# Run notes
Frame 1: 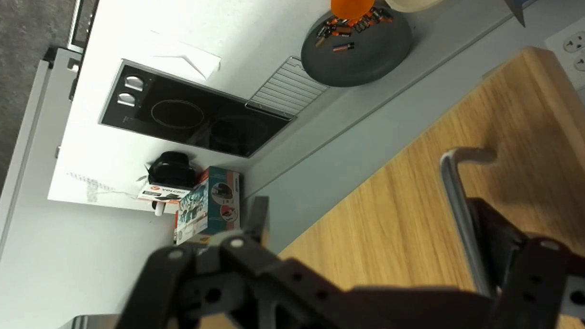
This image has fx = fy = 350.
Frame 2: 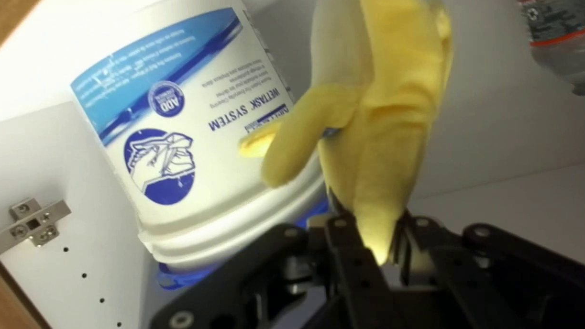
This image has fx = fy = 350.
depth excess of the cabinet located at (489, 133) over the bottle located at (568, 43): 14.8 centimeters
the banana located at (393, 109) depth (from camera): 14.0 centimeters
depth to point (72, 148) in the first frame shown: 116.5 centimeters
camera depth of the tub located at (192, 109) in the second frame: 23.7 centimeters
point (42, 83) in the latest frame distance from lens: 28.1 centimeters
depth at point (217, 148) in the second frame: 24.3 centimeters
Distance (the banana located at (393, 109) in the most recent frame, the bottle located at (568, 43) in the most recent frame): 19.2 centimeters
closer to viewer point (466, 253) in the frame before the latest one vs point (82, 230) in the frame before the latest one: point (466, 253) in the frame before the latest one
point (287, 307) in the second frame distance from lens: 11.9 centimeters
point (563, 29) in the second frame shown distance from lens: 23.8 centimeters
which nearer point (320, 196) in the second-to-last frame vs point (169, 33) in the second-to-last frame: point (169, 33) in the second-to-last frame
